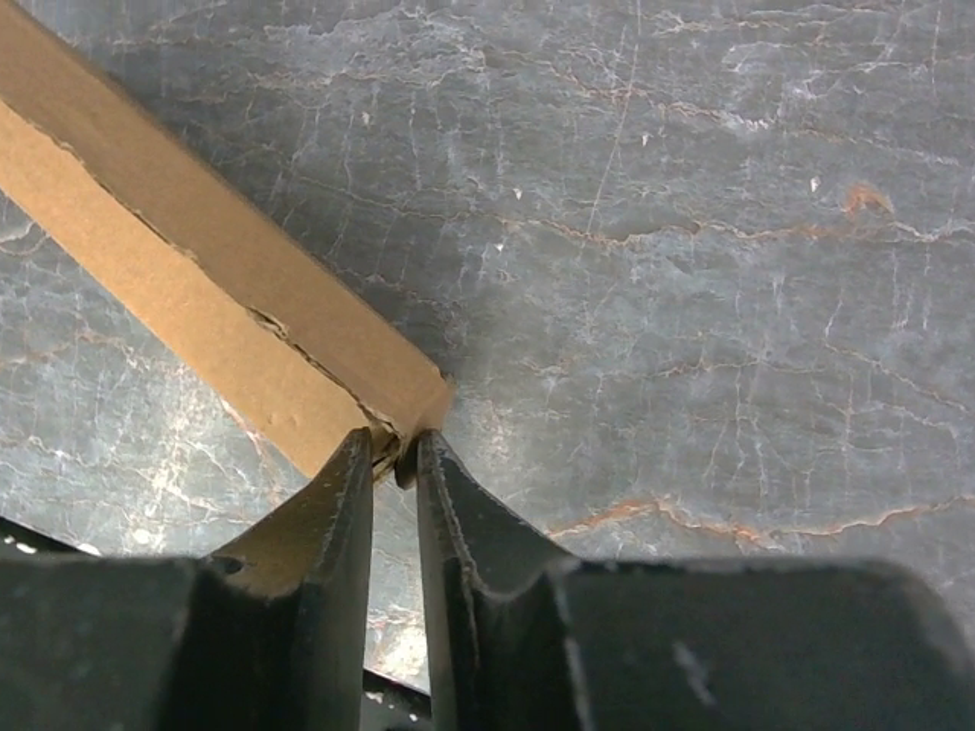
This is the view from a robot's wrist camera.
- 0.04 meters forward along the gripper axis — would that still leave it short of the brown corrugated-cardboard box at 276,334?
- No
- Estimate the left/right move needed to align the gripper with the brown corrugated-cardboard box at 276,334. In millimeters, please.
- Left: 26 millimeters
